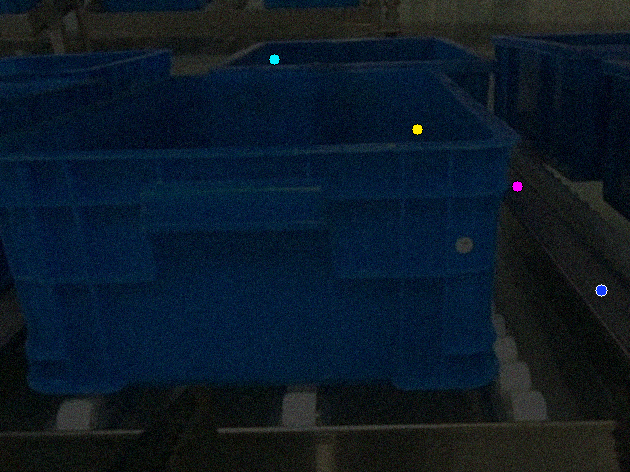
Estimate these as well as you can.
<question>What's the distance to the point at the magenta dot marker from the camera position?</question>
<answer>29.9 inches</answer>
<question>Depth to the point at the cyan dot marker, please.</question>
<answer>44.4 inches</answer>
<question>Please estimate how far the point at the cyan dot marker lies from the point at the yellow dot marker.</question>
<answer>17.7 inches</answer>
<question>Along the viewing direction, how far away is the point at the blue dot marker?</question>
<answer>19.6 inches</answer>
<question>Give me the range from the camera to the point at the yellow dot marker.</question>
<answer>30.2 inches</answer>
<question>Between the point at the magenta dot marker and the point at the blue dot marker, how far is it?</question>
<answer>11.1 inches</answer>
